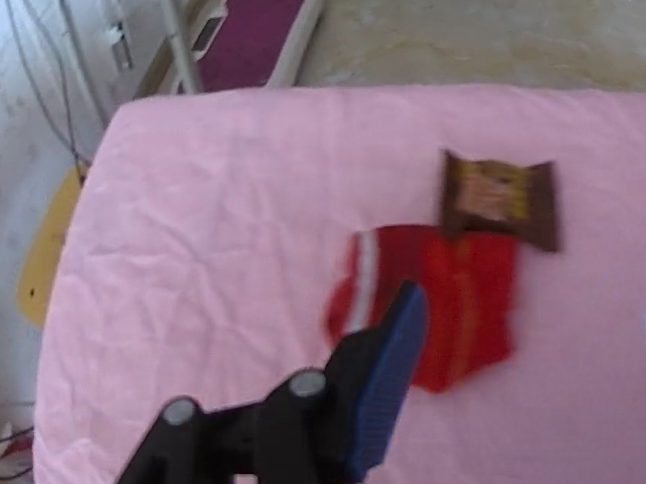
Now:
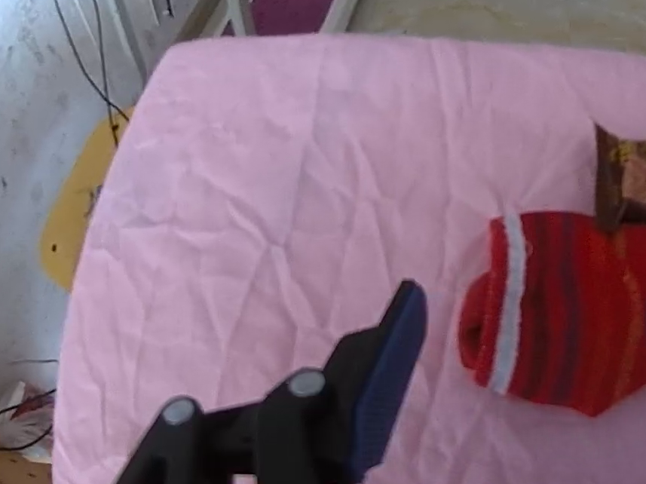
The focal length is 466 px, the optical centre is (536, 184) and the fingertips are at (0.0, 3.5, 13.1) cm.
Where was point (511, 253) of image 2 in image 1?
[363, 259]
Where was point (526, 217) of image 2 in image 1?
[380, 230]
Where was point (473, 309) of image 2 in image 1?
[334, 304]
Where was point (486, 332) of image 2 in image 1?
[340, 321]
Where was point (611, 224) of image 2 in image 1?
[453, 232]
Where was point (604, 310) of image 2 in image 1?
[438, 304]
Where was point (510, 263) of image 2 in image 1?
[362, 267]
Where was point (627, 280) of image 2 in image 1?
[458, 279]
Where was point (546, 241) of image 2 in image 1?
[393, 249]
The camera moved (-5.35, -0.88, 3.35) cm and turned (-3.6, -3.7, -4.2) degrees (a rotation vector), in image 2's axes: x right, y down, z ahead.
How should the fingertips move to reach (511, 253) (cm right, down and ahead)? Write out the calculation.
Same point in image 1: (363, 259)
Lens distortion: too large to triangulate
Estimated depth ≈ 15.6 cm
Right of the camera = (x − centre x) × depth ÷ focal length = (511 − 536) × 15.6 ÷ 466 = -0.8 cm
Down from the camera = (y − centre y) × depth ÷ focal length = (253 − 184) × 15.6 ÷ 466 = 2.3 cm
From the fingertips = (right, down, depth) − fingertips = (-0.8, 2.3, 15.6) − (0.0, 3.5, 13.1) = (-0.8, -1.2, 2.5) cm
Would closing now pinch that exact spot? no
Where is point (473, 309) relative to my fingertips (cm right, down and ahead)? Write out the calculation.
Same point in image 1: (334, 304)
Lens distortion: too large to triangulate
Estimated depth ≈ 14.7 cm
Right of the camera ≈ -2.0 cm
Down from the camera ≈ 4.1 cm
From the fingertips = (right, down, depth) − fingertips = (-2.0, 4.1, 14.7) − (0.0, 3.5, 13.1) = (-2.0, 0.6, 1.6) cm
Would closing now pinch that exact spot? maybe
